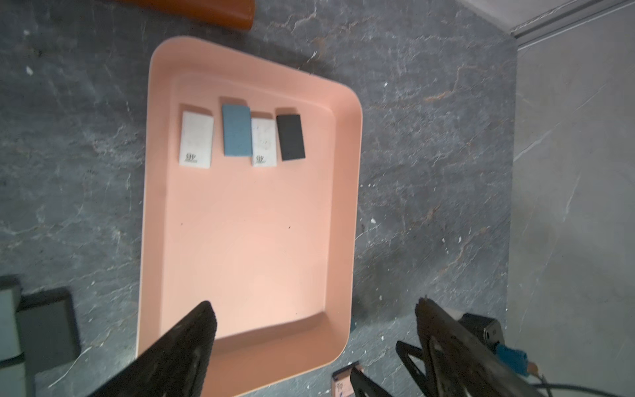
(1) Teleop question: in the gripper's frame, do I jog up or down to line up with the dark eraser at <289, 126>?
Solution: up
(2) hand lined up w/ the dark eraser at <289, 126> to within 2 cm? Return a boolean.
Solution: false
